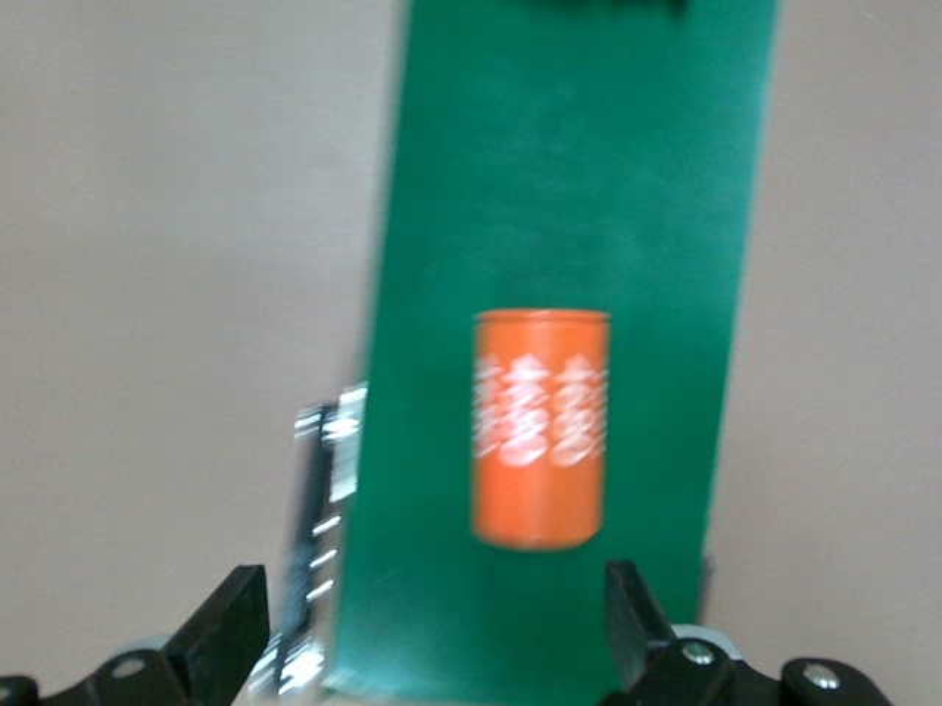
the orange cylinder offset from fingertips along pointing direction	2.1in
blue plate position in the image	No blue plate in this image
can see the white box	No
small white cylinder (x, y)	Small white cylinder not found
